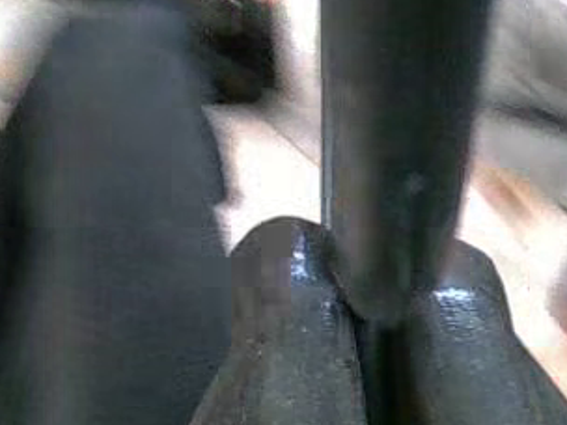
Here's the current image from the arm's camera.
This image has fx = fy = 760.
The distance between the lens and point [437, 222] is 7 cm.
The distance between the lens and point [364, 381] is 7 cm.
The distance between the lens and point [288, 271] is 8 cm.
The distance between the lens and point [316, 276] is 7 cm.
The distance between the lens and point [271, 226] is 9 cm.
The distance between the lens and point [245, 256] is 9 cm.
